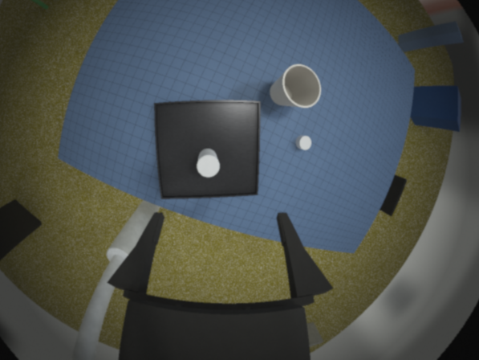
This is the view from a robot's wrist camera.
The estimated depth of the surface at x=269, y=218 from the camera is 45.3 cm.
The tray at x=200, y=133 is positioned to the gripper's left.
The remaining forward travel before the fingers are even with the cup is 30.7 cm.
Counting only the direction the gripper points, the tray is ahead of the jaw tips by 25.6 cm.
